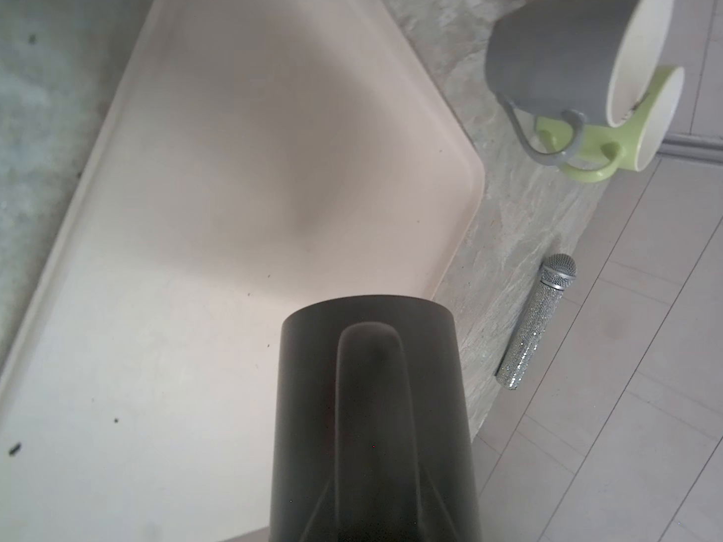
Compared with the point at (2, 483), the point at (523, 108) is farther from the lens by 10.8 centimeters.
Compared with the point at (551, 52), the point at (716, 500) is farther from the lens by 23.7 centimeters.
Compared with the point at (68, 87), the point at (631, 343) is farther from the lens by 44.6 centimeters.
The point at (542, 23) sits 23.8 centimeters from the camera.
